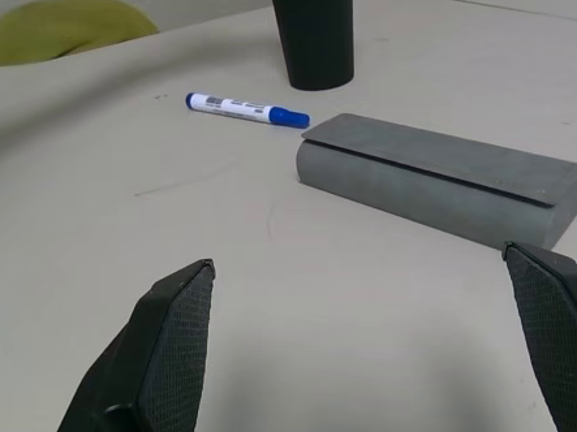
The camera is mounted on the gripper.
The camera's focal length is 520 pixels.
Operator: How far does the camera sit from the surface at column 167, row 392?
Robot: 9.1 centimeters
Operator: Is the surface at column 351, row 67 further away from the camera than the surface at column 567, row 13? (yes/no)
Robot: no
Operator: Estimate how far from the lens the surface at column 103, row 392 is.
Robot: 8.2 centimeters
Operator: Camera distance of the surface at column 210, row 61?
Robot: 53.2 centimeters
